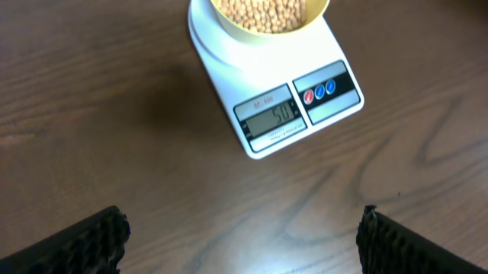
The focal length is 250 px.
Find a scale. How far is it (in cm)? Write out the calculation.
Position in the image: (284, 80)
Edge pixels: (214, 85), (330, 30)
Apparent size = sqrt((330 - 214)**2 + (85 - 30)**2) = 128 px
Actual size ~ 15.2 cm
Depth = focal length * actual size / apparent size = 250 * 15.2 / 128 = 29.7 cm
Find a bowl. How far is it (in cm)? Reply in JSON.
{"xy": [252, 37], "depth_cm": 22.4}
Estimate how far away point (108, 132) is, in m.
0.27
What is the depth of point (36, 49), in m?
0.28
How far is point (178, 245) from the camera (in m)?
0.26
